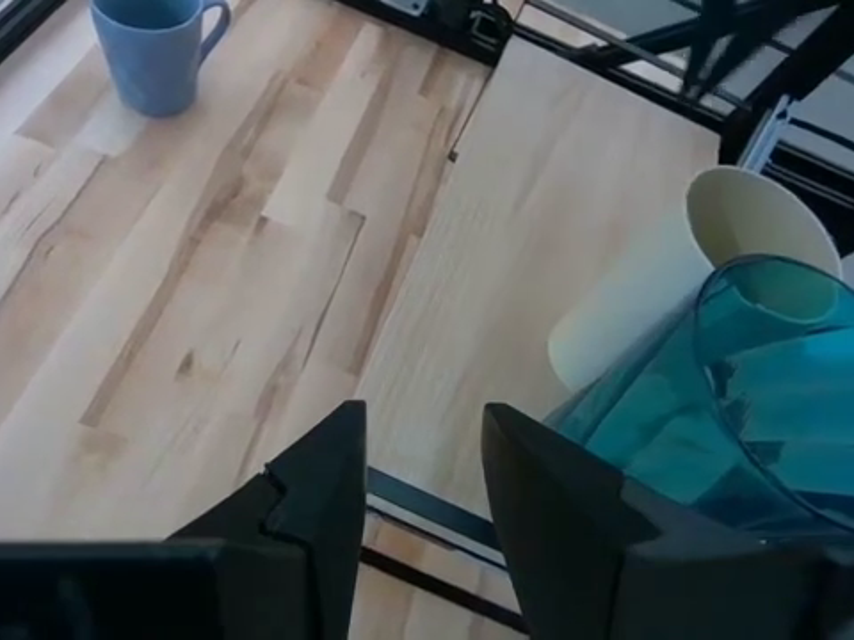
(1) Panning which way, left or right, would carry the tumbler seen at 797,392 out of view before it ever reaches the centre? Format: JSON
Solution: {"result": "left"}
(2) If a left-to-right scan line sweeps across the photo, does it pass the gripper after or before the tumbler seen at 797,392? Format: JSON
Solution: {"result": "before"}
